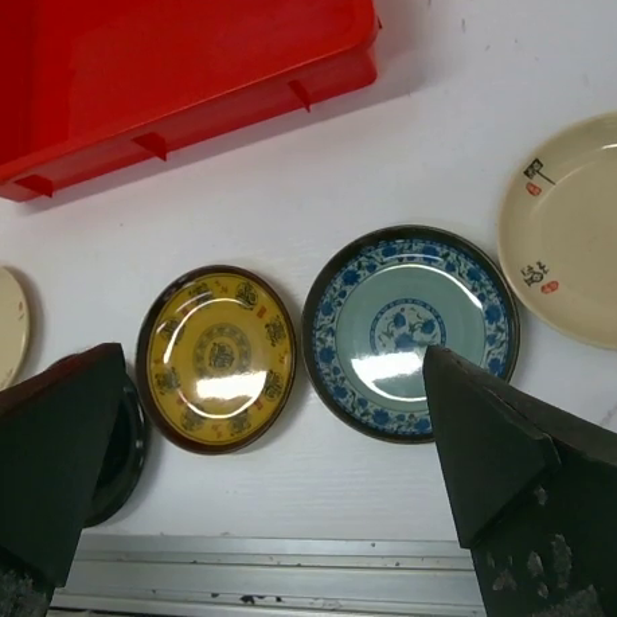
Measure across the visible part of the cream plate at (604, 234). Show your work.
True size ≈ 14.7 cm
Edge pixels: (604, 116), (604, 346)
Apparent size = 346 - 116 = 230 px
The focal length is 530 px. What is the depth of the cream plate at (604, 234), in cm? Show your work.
Distance from the camera = focal length · true size / apparent size = 530 · 14.7 / 230 = 33.9 cm
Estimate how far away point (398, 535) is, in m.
0.358
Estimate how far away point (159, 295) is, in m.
0.474
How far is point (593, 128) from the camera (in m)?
0.338
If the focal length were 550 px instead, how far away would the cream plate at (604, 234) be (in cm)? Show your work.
Distance from the camera = focal length · true size / apparent size = 550 · 14.7 / 230 = 35.2 cm
